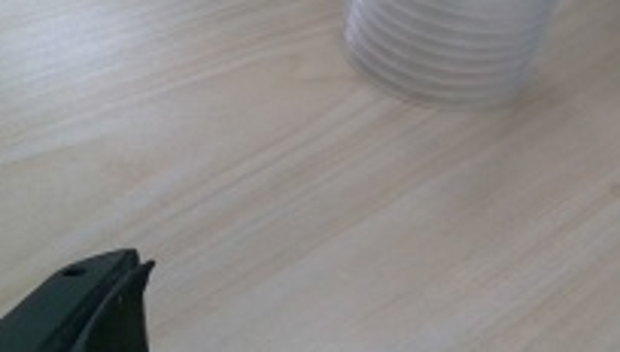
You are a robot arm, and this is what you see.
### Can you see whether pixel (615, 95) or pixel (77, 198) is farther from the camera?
Pixel (615, 95)

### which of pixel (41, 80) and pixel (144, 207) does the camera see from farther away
Pixel (41, 80)

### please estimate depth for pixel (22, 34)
22.7cm

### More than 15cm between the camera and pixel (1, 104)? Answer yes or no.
Yes

